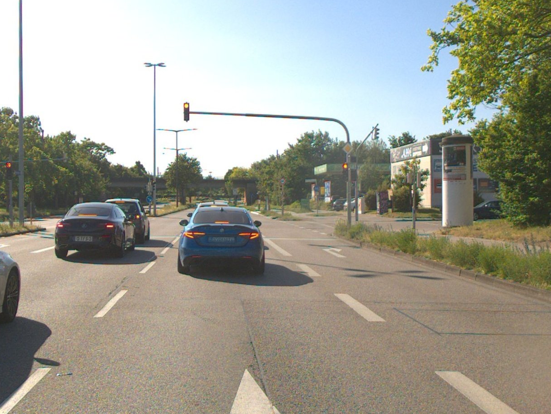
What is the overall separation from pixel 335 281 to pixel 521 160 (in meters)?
13.7

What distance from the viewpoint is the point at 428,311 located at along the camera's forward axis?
1089 centimetres

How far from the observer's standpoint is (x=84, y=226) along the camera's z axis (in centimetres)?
1897

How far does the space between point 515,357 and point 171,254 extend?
14.3m

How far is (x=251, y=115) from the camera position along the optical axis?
3542 centimetres

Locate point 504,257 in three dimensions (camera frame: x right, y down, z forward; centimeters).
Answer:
(451, 94, 1467)

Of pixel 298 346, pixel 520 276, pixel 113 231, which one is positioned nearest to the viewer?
pixel 298 346

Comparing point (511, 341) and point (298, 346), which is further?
point (511, 341)

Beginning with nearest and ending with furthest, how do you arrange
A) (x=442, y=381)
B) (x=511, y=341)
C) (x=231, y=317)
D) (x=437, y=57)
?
(x=442, y=381), (x=511, y=341), (x=231, y=317), (x=437, y=57)

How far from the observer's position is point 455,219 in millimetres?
33695

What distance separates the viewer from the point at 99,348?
7615mm

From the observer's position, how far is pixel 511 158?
26.1m

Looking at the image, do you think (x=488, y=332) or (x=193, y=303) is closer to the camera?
(x=488, y=332)

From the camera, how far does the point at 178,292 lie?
12.4 meters

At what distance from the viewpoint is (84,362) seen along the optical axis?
22.9 ft

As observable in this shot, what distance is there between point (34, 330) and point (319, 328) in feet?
11.5

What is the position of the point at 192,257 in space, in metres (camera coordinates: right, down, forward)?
(-1.74, 1.00, 15.18)

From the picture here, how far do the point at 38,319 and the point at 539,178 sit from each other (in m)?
20.1

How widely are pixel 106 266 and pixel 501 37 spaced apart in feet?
43.6

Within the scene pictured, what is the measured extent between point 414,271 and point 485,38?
27.3ft

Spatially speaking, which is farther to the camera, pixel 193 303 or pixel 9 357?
pixel 193 303

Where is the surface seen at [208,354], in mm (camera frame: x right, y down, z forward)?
(-679, 1429, 7372)

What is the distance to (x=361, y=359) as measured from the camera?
24.2ft
